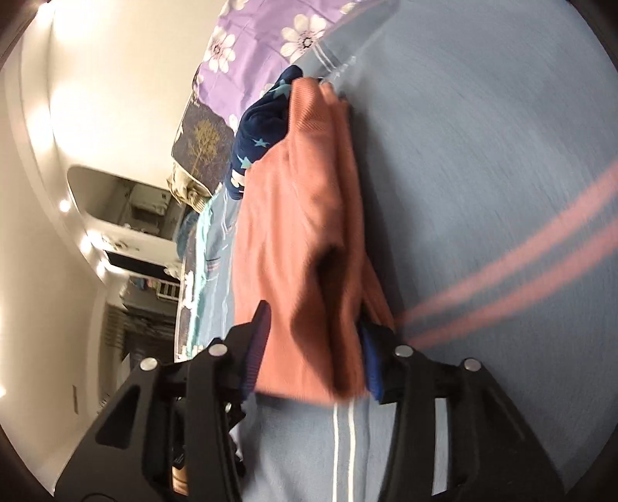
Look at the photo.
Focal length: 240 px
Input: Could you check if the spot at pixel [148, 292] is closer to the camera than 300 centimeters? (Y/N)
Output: N
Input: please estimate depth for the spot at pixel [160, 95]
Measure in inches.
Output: About 39.6 inches
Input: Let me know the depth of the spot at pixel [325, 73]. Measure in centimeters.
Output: About 41.5 centimeters
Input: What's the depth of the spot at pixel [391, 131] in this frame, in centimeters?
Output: About 13.9 centimeters
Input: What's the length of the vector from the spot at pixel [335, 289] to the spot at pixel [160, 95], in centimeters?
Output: About 157.8 centimeters
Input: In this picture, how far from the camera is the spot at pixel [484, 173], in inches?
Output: About 3.2 inches
